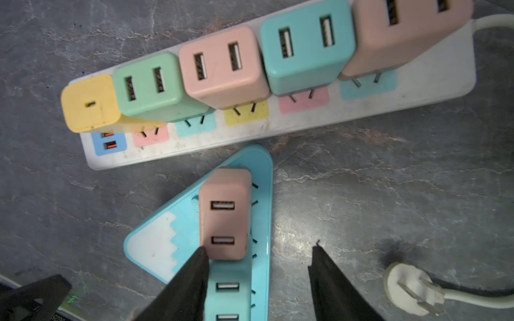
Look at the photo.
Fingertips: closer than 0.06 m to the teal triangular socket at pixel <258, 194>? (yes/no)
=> yes
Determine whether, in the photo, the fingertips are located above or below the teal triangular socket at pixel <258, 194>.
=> below
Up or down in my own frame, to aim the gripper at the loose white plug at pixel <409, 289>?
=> down
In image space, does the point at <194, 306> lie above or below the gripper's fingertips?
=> below
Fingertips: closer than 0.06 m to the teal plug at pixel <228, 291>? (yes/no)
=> yes
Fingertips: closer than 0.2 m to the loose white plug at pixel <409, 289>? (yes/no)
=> yes
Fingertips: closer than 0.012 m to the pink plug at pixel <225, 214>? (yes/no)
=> no
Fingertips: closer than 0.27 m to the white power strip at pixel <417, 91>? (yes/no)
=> yes
